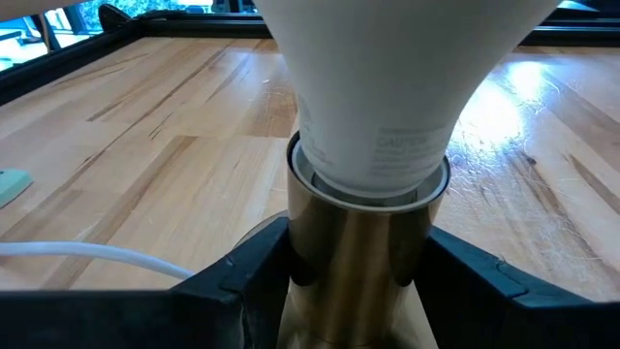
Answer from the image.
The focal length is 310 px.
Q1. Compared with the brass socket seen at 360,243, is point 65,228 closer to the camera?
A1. No

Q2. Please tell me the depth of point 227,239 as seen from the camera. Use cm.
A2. Point 227,239 sits about 15.8 cm away.

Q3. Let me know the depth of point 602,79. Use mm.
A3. Depth: 334 mm.

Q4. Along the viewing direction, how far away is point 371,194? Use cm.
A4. That's 6.9 cm.

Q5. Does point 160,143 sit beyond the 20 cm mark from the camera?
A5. Yes

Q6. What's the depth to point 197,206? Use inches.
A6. Roughly 7.0 in from the viewpoint.

